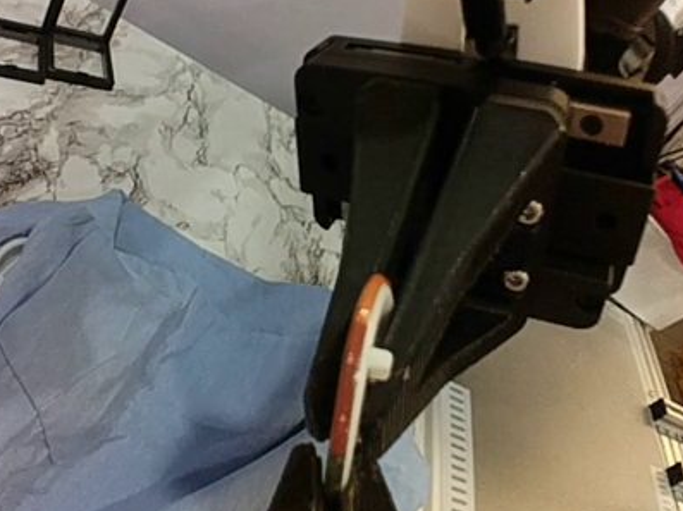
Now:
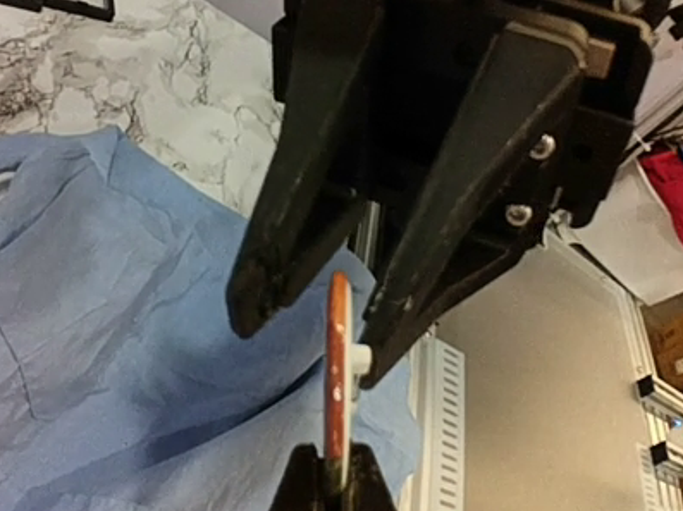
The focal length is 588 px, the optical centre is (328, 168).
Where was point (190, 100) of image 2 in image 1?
[190, 162]
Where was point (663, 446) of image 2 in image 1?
[679, 467]
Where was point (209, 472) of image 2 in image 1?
[219, 509]
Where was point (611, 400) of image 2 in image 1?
[623, 425]
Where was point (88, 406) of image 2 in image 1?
[104, 453]
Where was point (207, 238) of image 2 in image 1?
[211, 292]
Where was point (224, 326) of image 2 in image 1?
[231, 374]
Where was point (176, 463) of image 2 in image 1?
[188, 502]
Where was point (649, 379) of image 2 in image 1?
[661, 402]
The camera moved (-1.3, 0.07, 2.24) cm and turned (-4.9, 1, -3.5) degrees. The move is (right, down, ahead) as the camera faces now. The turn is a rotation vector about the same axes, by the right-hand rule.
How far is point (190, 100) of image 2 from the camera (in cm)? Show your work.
Match in image 1: (190, 162)
Lens distortion: small
Without the rotation = (190, 162) rotated by (4.9, -1, 3.5) degrees = (181, 103)
Shift in x = 181 − 190 = -9 px, too small to triangulate
Depth ≈ 51.2 cm
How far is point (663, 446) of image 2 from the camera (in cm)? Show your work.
Match in image 1: (679, 467)
Lens distortion: too large to triangulate
Depth ≈ 63.2 cm
